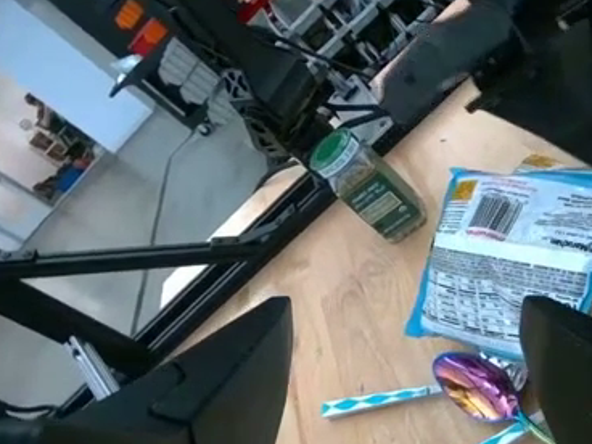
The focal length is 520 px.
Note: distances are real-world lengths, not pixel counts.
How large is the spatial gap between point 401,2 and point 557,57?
2.045 metres

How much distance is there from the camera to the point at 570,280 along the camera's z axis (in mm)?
241

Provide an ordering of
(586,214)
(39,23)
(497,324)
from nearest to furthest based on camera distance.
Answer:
1. (586,214)
2. (497,324)
3. (39,23)

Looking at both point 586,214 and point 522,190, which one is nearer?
point 586,214

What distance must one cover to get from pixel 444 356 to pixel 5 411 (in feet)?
2.366

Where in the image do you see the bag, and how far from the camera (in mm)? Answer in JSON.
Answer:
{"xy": [530, 248], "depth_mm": 260}

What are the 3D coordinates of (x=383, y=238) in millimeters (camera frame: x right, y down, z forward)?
(84, 16, 488)

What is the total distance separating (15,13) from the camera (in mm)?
4545

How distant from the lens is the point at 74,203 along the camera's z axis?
5.303m

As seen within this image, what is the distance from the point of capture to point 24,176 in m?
5.079

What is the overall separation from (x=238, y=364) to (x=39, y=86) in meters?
5.365

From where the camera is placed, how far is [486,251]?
28.2 centimetres

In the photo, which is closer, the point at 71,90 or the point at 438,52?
the point at 438,52

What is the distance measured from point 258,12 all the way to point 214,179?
1812 millimetres

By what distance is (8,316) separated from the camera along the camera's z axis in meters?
0.619

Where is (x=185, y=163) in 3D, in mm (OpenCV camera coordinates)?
(-937, -508, 4664)

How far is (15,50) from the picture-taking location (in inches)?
183.31

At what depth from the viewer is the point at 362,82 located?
2.263ft
